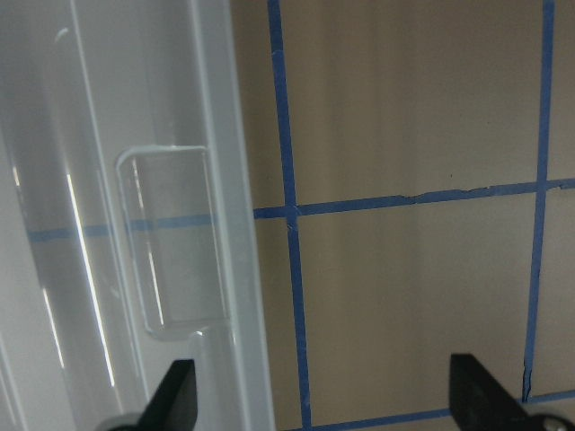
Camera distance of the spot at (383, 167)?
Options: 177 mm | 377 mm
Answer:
377 mm
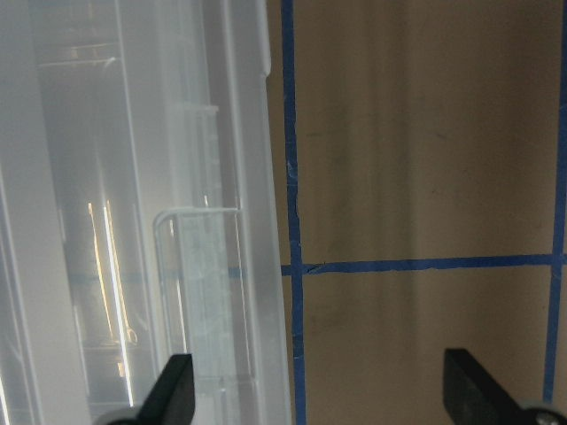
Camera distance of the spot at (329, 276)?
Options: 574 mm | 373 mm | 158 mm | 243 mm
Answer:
373 mm
